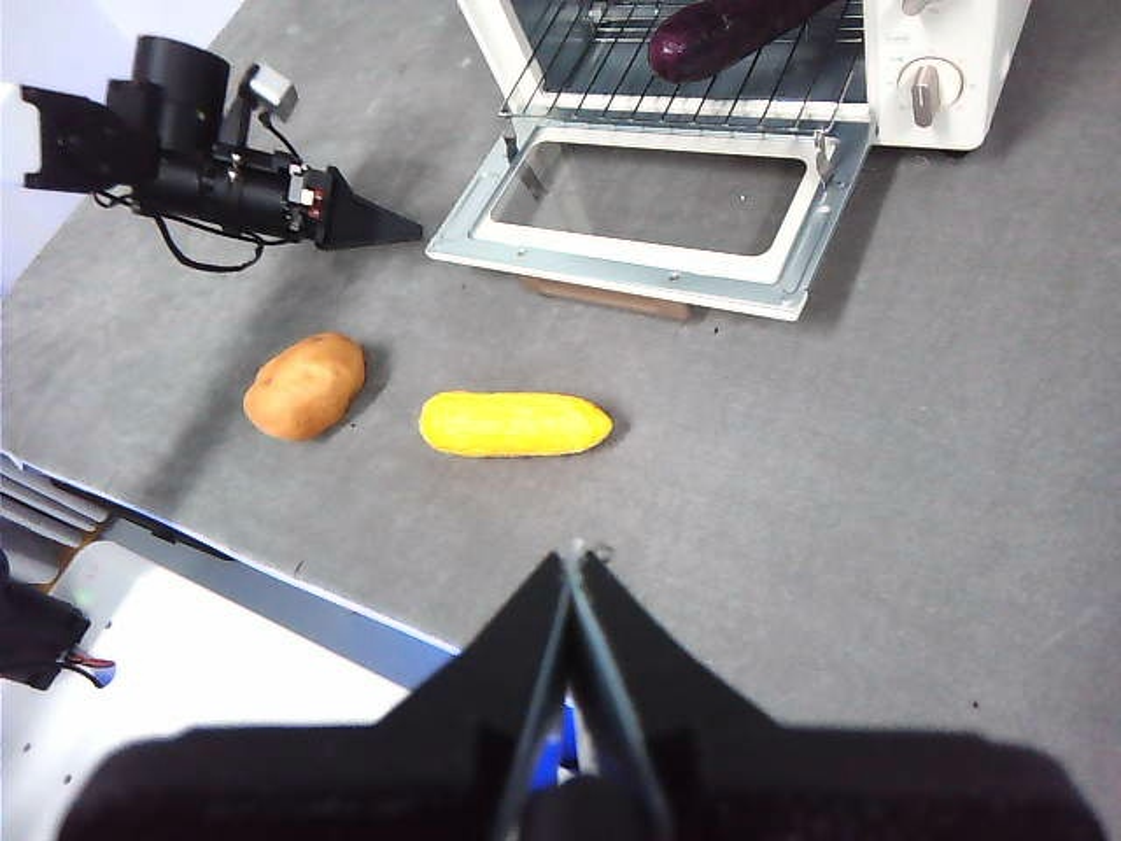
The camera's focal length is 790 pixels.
### Is the horizontal gap from the orange-brown rounded vegetable at (302,393) to the right edge bigger than half the image width?
yes

### Which of the dark purple eggplant at (703,39) or the orange-brown rounded vegetable at (302,393) would come nearer the other if slid rightward in the camera's view?
the orange-brown rounded vegetable

### Measuring in pixels up from the bottom edge of the photo, is the orange-brown rounded vegetable at (302,393) at a lesser height than the oven at (633,183)?
yes

